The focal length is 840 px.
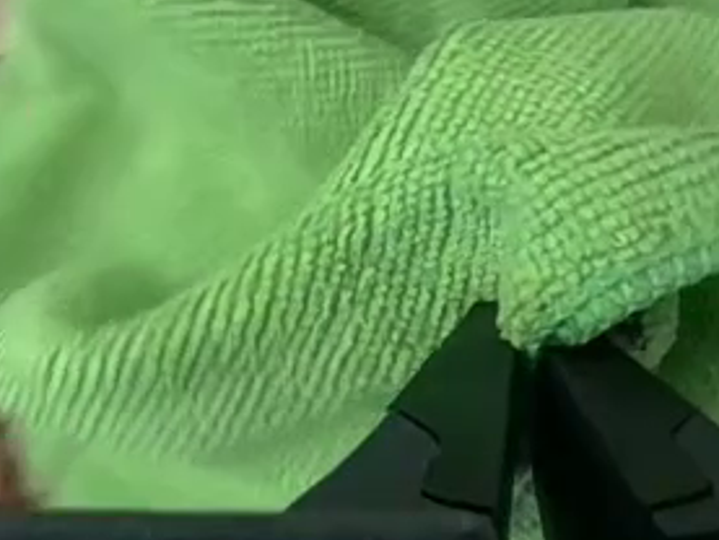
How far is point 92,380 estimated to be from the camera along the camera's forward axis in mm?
111

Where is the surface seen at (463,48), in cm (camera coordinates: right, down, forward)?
(1.3, -2.8, 10.4)

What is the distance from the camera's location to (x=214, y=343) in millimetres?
109

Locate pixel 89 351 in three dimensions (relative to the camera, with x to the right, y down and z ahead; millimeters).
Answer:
(-34, 10, 112)

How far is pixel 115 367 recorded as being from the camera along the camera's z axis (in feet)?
0.362

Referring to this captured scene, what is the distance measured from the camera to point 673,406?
75mm

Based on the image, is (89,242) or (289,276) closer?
(289,276)

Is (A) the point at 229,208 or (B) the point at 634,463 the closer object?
(B) the point at 634,463

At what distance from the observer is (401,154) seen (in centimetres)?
10.3

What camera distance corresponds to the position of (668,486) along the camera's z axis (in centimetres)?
6.2

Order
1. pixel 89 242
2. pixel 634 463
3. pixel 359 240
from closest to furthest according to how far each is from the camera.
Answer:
pixel 634 463
pixel 359 240
pixel 89 242

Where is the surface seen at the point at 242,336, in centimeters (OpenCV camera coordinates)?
(-1.4, 0.8, 10.8)

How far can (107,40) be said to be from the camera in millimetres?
121

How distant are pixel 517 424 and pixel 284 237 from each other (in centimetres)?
4.0

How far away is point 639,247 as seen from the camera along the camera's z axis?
0.090m

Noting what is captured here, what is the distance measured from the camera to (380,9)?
0.130 meters

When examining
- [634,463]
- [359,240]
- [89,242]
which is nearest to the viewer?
[634,463]

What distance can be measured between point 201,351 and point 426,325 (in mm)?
28

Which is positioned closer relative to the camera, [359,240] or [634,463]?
[634,463]

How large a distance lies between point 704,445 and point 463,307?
1.68 inches

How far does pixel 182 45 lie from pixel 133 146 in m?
0.019
